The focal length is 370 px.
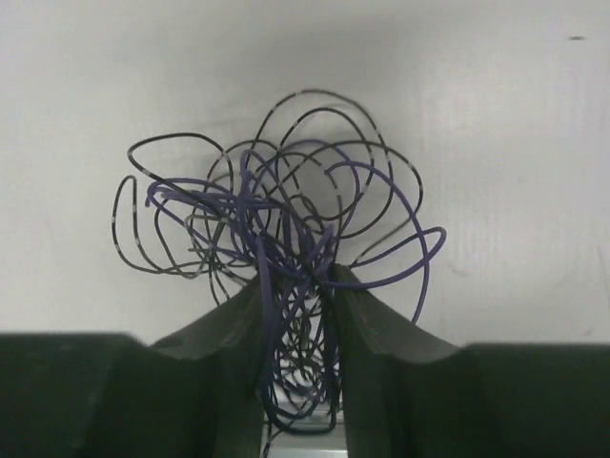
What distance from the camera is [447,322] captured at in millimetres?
203

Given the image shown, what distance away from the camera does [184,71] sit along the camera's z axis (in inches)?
7.35

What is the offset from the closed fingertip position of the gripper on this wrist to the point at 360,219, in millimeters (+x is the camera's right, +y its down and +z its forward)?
(28, -22, 43)

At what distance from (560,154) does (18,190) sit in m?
0.297

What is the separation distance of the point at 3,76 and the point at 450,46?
23.7cm

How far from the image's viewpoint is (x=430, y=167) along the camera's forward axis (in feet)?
0.585

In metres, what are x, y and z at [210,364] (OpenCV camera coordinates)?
(-0.013, 0.018, 0.048)

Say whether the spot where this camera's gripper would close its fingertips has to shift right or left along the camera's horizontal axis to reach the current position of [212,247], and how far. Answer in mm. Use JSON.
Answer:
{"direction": "left", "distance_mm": 51}

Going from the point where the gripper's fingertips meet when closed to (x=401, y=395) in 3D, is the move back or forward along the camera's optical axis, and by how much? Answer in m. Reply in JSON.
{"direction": "back", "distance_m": 0.101}

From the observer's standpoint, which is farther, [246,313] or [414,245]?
[414,245]

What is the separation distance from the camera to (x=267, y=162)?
0.616 ft

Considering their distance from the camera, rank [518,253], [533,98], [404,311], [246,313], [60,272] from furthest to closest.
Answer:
[60,272], [404,311], [518,253], [533,98], [246,313]

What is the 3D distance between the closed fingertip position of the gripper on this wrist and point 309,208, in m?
0.049

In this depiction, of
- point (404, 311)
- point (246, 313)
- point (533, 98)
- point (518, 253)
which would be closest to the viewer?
point (246, 313)

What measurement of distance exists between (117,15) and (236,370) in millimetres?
200

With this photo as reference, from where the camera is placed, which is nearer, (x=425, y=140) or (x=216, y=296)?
(x=425, y=140)

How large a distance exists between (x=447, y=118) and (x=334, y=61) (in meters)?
0.059

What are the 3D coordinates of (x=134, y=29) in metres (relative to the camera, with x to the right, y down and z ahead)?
(-0.088, -0.100, 0.187)

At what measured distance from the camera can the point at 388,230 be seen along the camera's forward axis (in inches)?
7.53

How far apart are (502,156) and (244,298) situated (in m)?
0.138

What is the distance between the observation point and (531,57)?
15.9 cm

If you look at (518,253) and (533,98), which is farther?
(518,253)

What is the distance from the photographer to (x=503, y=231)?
0.182 metres

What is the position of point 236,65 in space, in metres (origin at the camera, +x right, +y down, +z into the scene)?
(-0.035, -0.079, 0.180)

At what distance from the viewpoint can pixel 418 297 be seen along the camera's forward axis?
0.657ft

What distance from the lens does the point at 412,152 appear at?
0.583ft

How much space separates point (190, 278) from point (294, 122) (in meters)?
0.111
